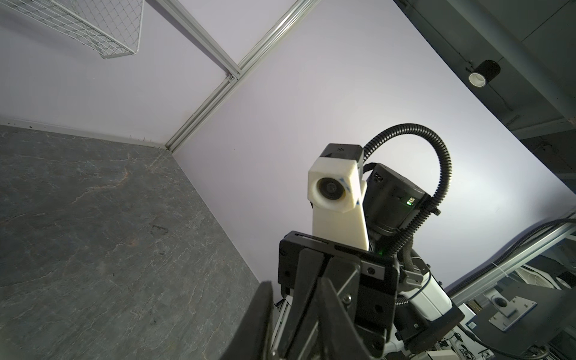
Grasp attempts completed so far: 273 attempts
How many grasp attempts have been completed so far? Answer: 273 attempts
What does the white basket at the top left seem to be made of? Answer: It seems to be made of metal wire.
What depth does the camera see the spot seen at (409, 203) at? Use a full sentence. Answer: Relative to the camera, the spot seen at (409, 203) sits at a depth of 20.5 cm.
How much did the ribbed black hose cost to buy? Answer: The photo can't show what the hose cost, so I can't tell.
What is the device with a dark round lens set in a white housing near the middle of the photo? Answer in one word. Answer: Camera
